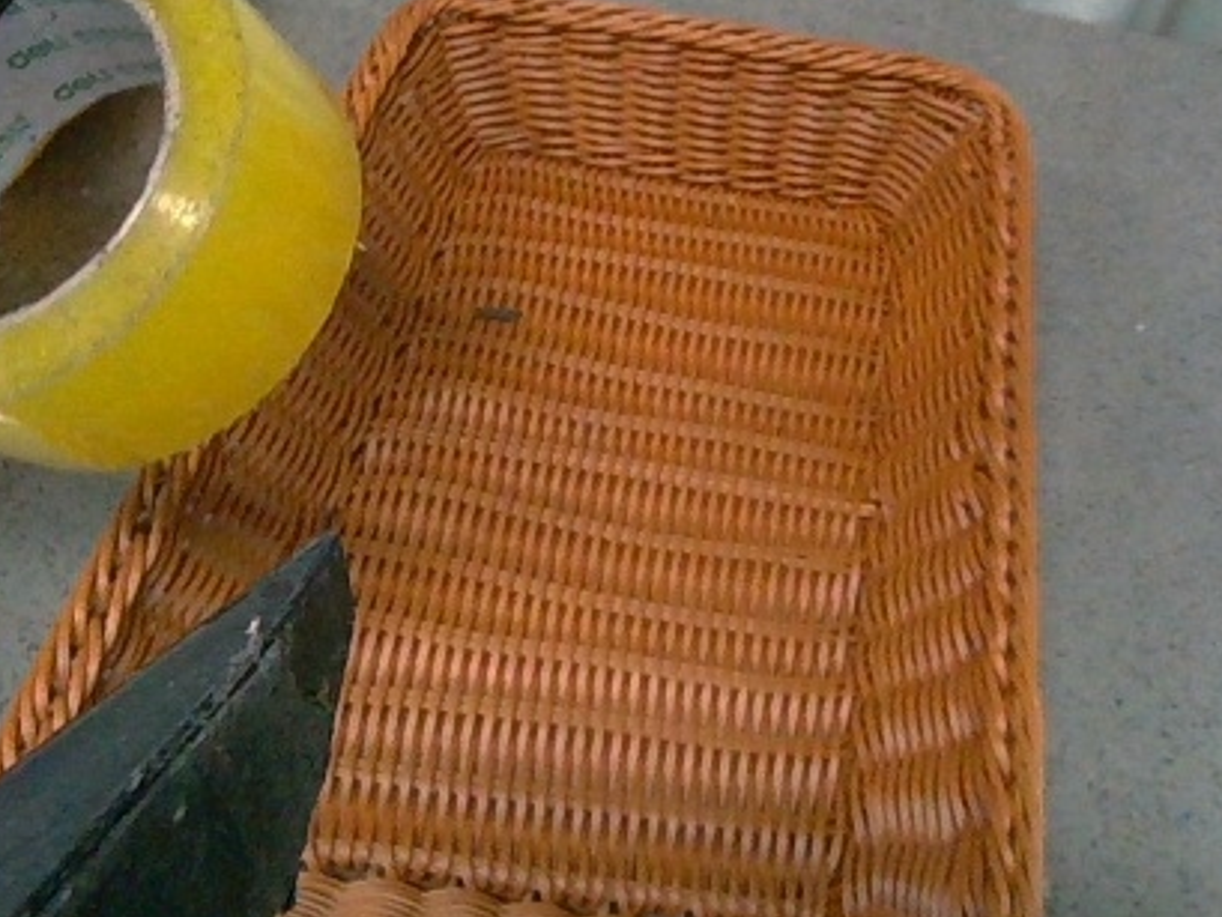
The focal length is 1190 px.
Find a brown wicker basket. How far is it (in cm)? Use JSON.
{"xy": [652, 416], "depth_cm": 40.4}
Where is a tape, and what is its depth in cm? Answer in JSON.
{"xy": [61, 225], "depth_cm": 27.8}
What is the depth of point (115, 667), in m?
0.285
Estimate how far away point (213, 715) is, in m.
0.076
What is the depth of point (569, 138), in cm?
47.4
